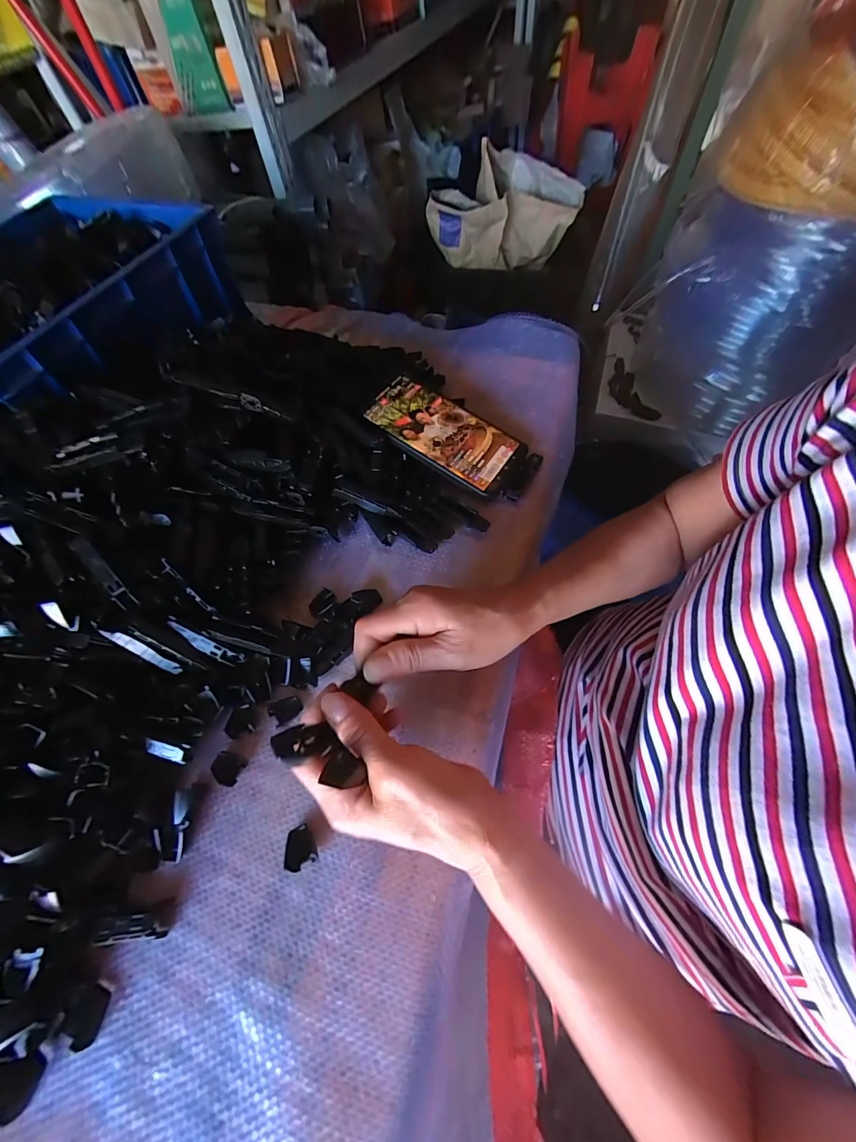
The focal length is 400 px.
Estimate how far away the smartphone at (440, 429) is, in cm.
39.5
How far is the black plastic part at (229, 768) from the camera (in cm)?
28.2
